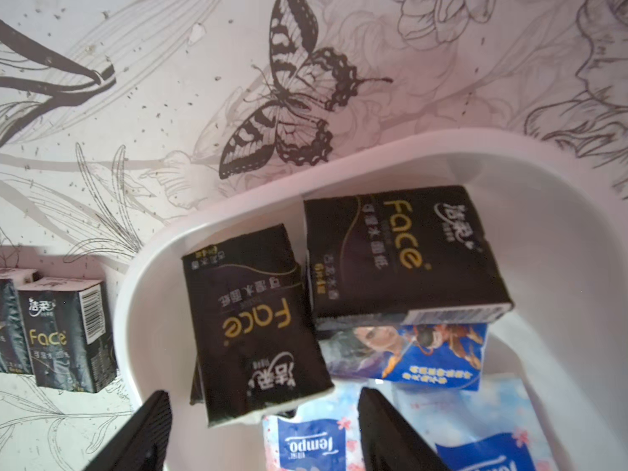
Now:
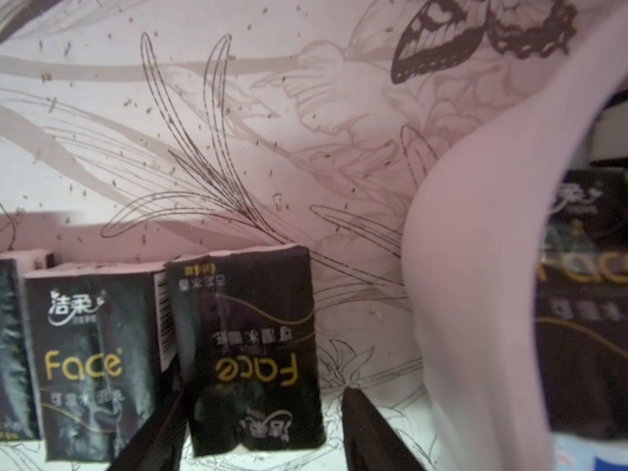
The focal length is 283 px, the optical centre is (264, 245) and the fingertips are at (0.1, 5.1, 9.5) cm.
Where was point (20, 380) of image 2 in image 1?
[20, 343]
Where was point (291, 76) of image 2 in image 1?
[160, 172]
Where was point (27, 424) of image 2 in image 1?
[25, 365]
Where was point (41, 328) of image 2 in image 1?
[26, 316]
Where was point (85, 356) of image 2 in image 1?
[48, 333]
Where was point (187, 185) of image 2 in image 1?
[107, 235]
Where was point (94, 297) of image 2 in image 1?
[50, 302]
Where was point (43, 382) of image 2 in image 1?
[30, 344]
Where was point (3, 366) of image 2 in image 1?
[11, 334]
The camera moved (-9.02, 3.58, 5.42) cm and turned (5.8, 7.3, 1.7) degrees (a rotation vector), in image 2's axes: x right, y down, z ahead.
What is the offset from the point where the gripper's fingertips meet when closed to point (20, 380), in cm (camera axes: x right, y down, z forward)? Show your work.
Match in image 1: (20, 343)
Lens distortion: small
Corrected for the turn = (20, 343) rotated by (-5.8, -7.3, -1.7) degrees = (-61, 402)
Shift in x = -61 - 20 = -81 px
Pixels from centre = -61 - 264 = -325 px
Depth = (focal length · move right - pixels from centre · move ahead) / shift = (283 · (-9.02) - (-325) · 5.42) / (-81) = (-2552.66 - (-1761.5)) / (-81) = -791.16 / (-81) = 9.8 cm
Right of the camera ≈ -8.4 cm
Down from the camera ≈ 4.4 cm
Offset = (right, down, depth) - fingertips = (-8.4, 4.4, 9.8) - (0.1, 5.1, 9.5) = (-8.5, -0.7, 0.3) cm
Would closing now pinch that exact spot? no
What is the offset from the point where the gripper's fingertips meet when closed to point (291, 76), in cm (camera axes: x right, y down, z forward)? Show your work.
Match in image 1: (160, 172)
Lens distortion: small
Corrected for the turn = (160, 172) rotated by (-5.8, -7.3, -1.7) degrees = (118, 202)
Shift in x = 118 - 291 = -173 px
Pixels from centre = 118 - 264 = -146 px
Depth = (focal length · move right - pixels from centre · move ahead) / shift = (283 · (-9.02) - (-146) · 5.42) / (-173) = (-2552.66 - (-791.32)) / (-173) = -1761.34 / (-173) = 10.2 cm
Right of the camera ≈ 1.0 cm
Down from the camera ≈ -5.7 cm
Offset = (right, down, depth) - fingertips = (1.0, -5.7, 10.2) - (0.1, 5.1, 9.5) = (0.9, -10.8, 0.7) cm
Would closing now pinch that exact spot? no
